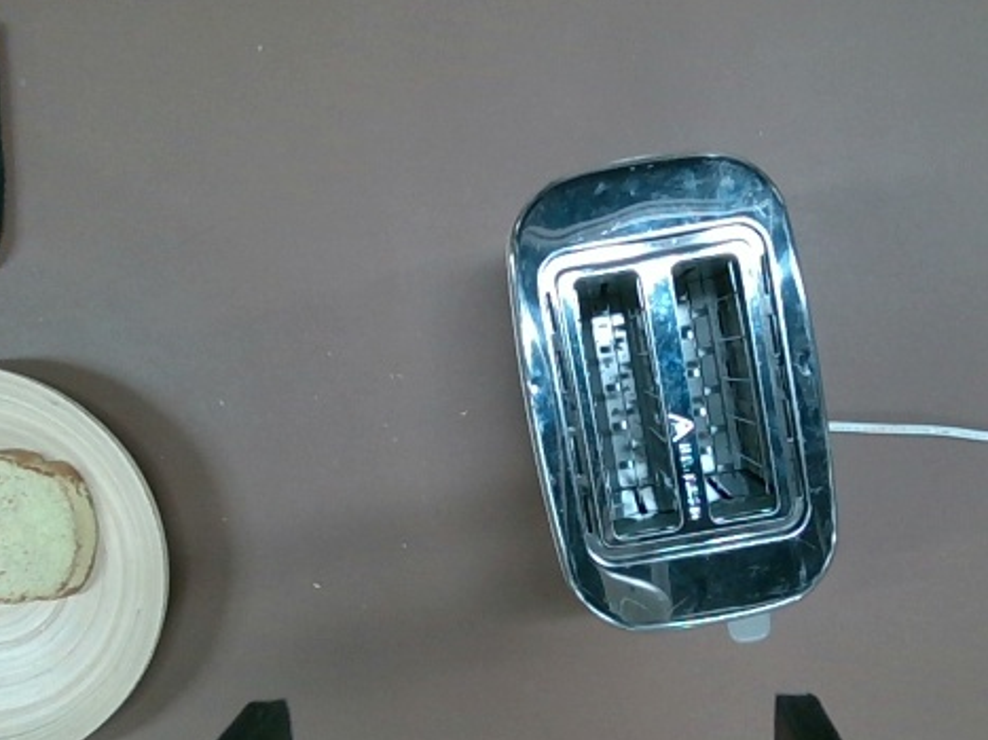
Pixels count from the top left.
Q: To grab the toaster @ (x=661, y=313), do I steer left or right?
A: right
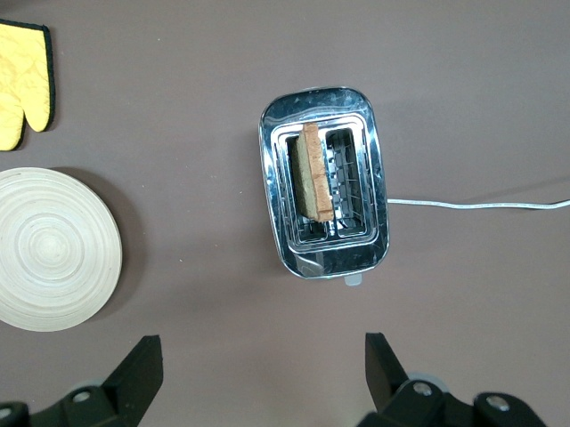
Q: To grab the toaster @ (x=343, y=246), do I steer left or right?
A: right
